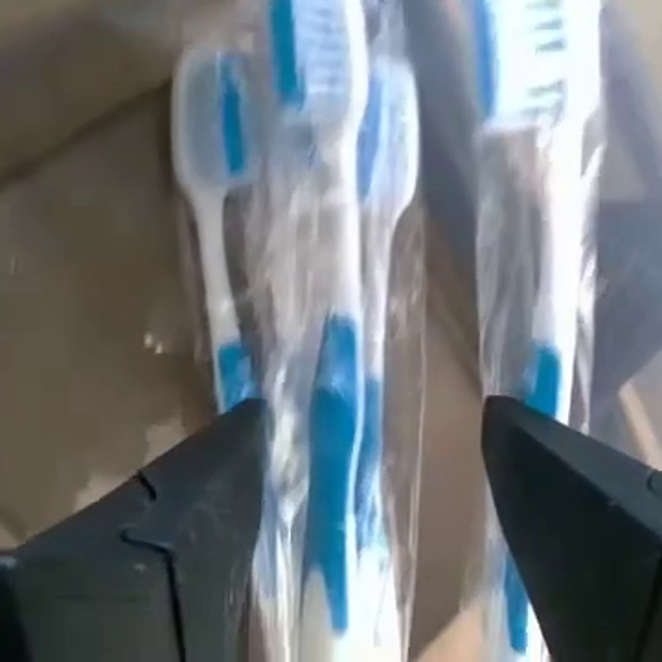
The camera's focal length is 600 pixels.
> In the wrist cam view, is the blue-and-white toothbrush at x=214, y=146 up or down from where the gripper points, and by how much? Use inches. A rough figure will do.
Up 2 inches
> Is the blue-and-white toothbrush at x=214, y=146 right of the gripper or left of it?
Left
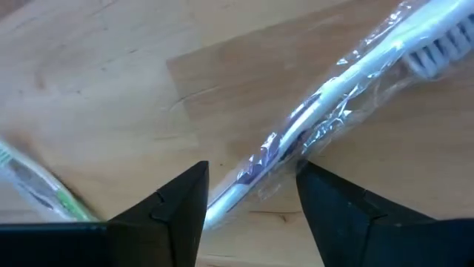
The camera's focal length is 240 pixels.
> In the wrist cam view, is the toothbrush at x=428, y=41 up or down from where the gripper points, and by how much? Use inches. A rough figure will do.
Up 2 inches
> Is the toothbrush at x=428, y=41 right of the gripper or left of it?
Right
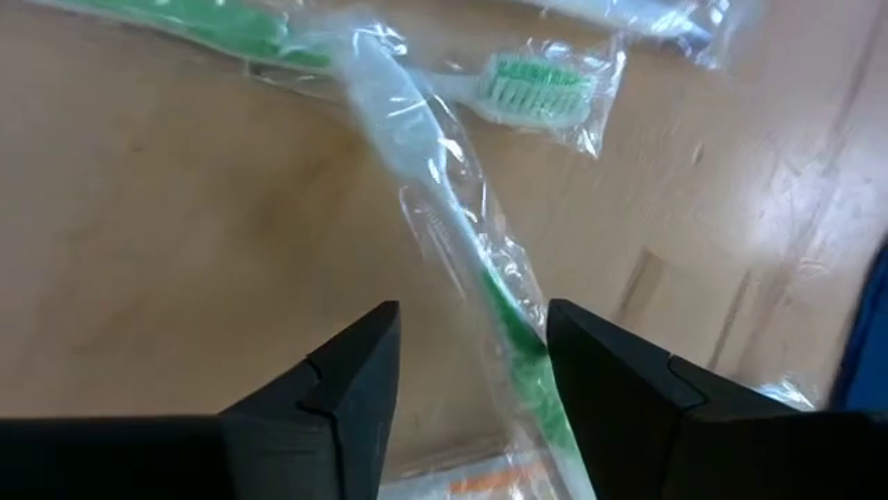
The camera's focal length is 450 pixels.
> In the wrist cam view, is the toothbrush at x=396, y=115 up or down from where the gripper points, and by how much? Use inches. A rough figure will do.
Up 2 inches
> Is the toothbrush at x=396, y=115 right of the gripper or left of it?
Left
